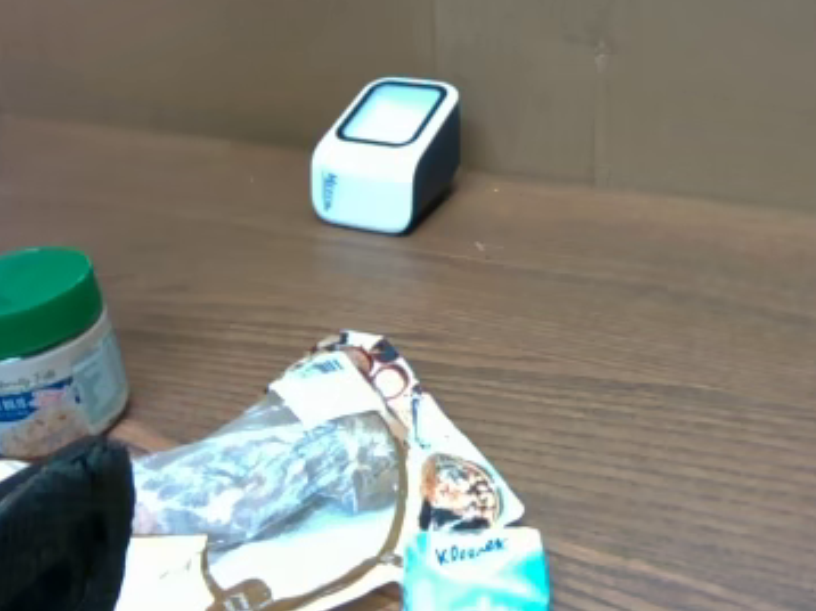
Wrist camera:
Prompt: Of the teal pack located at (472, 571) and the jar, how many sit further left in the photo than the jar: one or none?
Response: none

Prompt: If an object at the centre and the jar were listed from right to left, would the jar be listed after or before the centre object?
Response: after

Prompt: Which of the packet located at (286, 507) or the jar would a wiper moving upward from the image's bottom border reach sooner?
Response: the packet

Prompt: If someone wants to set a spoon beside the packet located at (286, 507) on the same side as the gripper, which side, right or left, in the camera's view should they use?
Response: right

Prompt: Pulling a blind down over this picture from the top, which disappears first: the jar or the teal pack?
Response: the jar

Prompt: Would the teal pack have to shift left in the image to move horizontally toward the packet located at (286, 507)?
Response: yes

